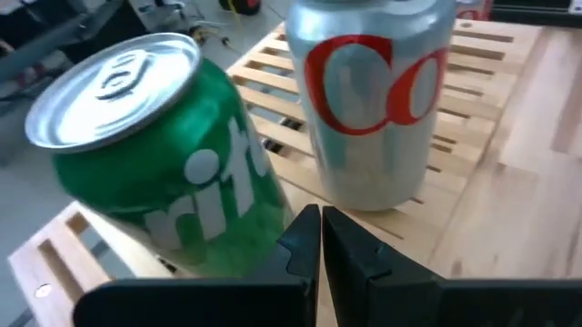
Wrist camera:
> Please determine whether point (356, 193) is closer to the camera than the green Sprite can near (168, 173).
no
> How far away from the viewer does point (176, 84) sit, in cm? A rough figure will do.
10 cm
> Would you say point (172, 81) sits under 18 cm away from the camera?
yes
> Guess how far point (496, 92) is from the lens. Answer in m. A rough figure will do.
0.21 m
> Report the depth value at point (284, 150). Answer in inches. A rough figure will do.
9 in
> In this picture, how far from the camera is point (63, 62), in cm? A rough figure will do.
228 cm
